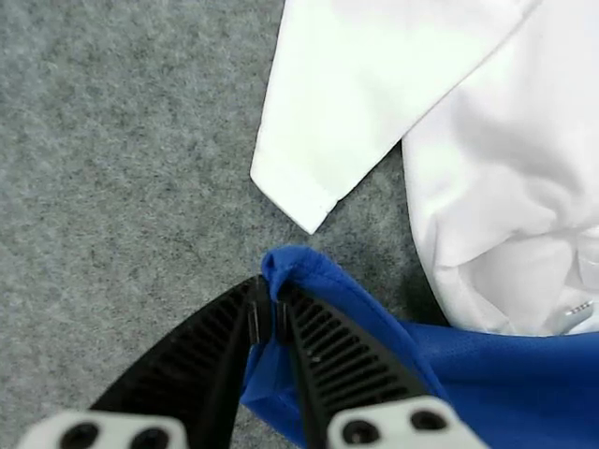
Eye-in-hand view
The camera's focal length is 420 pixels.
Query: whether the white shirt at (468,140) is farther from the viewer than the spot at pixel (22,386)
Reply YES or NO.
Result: NO
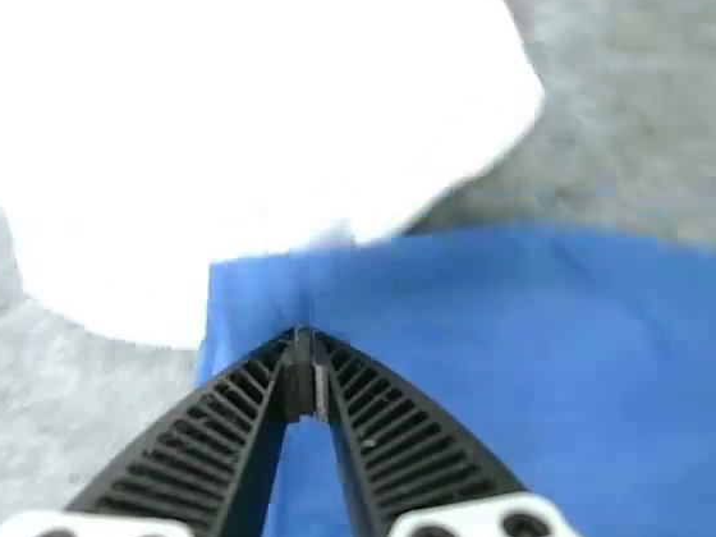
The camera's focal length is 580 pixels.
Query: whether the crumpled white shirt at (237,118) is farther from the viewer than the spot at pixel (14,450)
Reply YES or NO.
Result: NO
